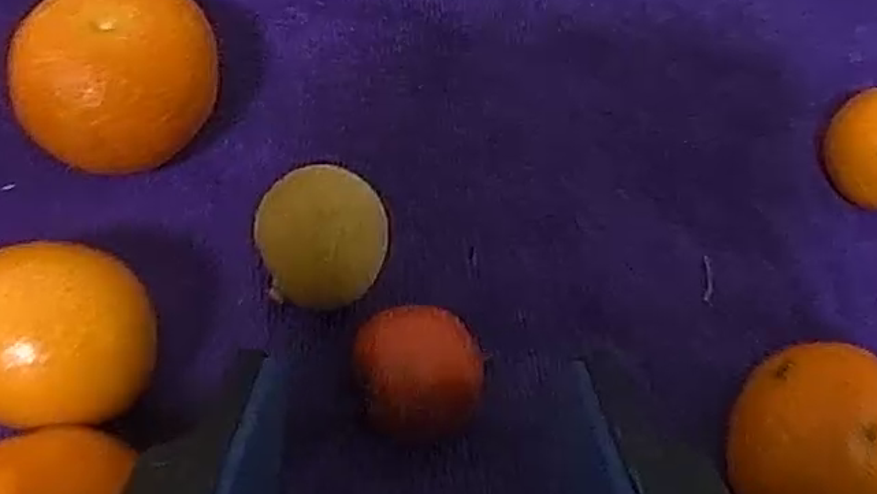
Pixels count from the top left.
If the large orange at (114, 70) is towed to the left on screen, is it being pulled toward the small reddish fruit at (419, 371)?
no
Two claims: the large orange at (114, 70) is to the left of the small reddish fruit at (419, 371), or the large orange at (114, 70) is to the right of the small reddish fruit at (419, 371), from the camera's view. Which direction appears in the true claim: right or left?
left
